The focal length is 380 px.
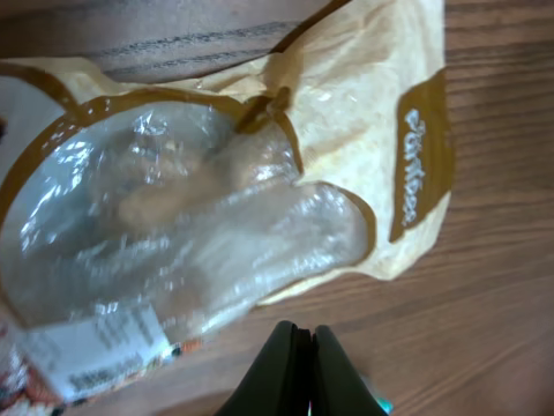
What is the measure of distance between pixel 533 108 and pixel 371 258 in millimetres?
158

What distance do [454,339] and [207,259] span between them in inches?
9.66

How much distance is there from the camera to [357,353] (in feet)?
0.787

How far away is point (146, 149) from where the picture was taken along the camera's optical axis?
111mm

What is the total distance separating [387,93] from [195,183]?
0.243 feet

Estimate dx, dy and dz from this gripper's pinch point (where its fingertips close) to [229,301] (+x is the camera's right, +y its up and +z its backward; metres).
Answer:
(-0.023, 0.001, -0.040)

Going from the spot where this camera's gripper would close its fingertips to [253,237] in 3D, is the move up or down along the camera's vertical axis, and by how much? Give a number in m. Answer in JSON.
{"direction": "up", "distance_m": 0.024}

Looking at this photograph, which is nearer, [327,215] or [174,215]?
[174,215]

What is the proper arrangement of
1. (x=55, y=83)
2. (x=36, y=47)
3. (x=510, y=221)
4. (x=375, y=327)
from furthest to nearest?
(x=510, y=221), (x=375, y=327), (x=36, y=47), (x=55, y=83)

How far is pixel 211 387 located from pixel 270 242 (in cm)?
11.1

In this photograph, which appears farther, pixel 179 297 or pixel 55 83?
pixel 179 297

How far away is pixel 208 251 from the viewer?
0.403 feet

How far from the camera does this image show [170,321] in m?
0.130

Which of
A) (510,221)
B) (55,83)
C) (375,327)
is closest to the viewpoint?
(55,83)

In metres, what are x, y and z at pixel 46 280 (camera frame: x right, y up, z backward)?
(-0.065, -0.021, -0.111)

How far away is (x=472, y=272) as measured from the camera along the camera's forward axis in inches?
10.34

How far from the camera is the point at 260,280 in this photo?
0.137 meters

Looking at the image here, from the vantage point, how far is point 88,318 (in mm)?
117

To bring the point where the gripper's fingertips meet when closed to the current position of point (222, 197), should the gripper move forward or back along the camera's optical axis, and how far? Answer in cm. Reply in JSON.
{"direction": "forward", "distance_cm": 2.6}

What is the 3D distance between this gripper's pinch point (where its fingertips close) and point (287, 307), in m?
0.108

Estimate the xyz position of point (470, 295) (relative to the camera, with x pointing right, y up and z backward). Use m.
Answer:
(0.146, -0.066, -0.273)

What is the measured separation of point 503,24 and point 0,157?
0.230 metres

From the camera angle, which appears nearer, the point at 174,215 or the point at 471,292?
the point at 174,215

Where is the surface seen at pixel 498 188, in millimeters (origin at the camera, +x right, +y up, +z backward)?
(148, 13, -241)

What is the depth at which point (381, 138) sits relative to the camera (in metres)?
0.133

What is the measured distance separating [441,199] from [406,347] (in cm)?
12.4

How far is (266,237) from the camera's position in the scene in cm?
13.0
